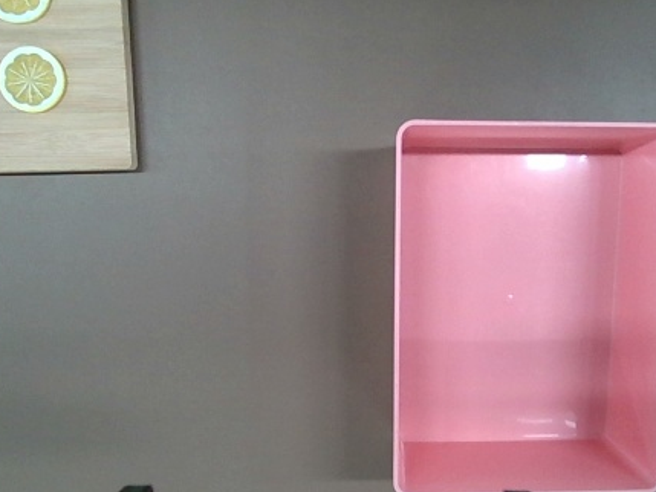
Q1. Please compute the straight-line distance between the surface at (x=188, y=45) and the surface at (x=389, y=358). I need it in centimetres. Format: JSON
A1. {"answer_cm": 35.8}

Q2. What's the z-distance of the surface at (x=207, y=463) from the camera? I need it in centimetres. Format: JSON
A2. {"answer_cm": 60.6}

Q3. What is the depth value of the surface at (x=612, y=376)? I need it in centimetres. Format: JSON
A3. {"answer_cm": 57.9}

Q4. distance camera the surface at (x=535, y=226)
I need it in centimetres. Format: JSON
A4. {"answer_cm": 57.8}

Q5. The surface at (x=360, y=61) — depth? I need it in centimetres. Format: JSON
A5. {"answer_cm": 57.4}

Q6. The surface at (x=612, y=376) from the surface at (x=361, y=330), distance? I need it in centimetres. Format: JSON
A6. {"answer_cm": 26.3}

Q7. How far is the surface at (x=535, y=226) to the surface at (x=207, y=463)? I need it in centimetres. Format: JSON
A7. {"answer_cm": 41.3}

